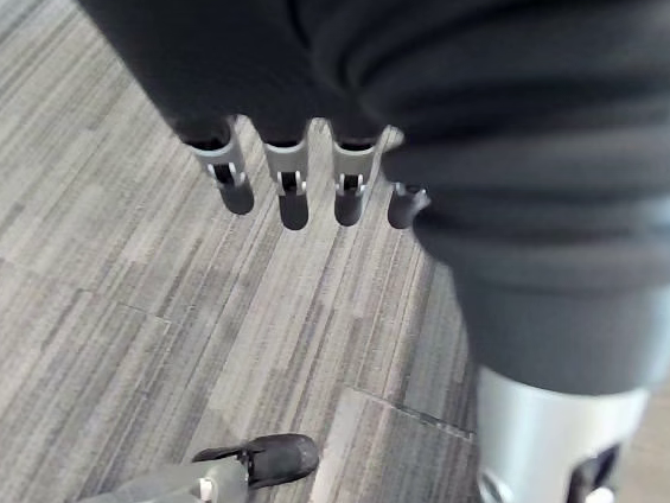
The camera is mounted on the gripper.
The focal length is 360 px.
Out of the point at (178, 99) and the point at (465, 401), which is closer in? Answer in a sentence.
Between the point at (178, 99) and the point at (465, 401), the one that comes first in depth is the point at (178, 99).

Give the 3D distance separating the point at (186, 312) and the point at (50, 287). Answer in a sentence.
Measured point to point, the point at (186, 312) and the point at (50, 287) are 20.0 cm apart.

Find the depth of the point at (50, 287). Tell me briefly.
The depth of the point at (50, 287) is 52.9 cm.

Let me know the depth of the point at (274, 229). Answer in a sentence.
The camera sees the point at (274, 229) at a depth of 61.2 cm.

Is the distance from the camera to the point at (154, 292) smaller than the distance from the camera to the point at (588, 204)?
no

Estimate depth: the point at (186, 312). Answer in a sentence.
The distance between the lens and the point at (186, 312) is 54.6 cm.

